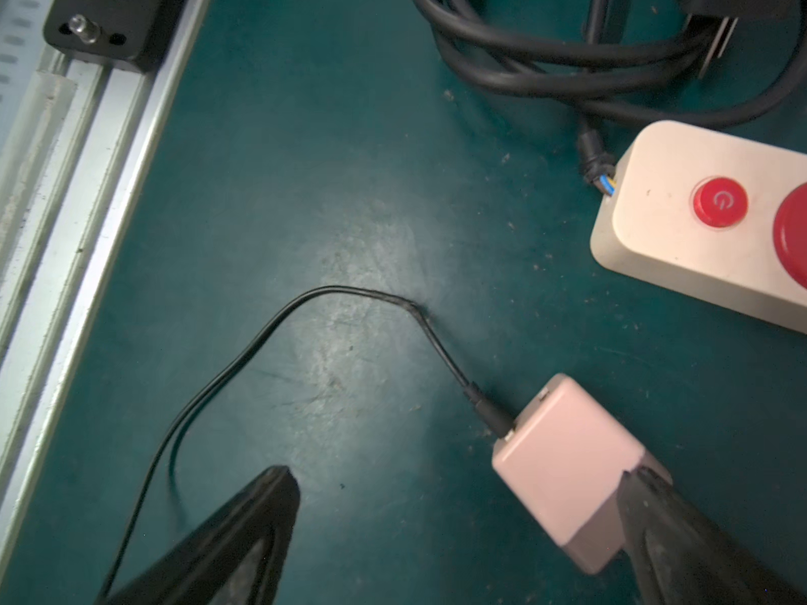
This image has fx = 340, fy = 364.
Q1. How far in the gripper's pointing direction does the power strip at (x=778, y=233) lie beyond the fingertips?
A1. Still 50 mm.

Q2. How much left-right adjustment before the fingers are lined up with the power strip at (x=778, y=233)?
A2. Looks like 111 mm right.

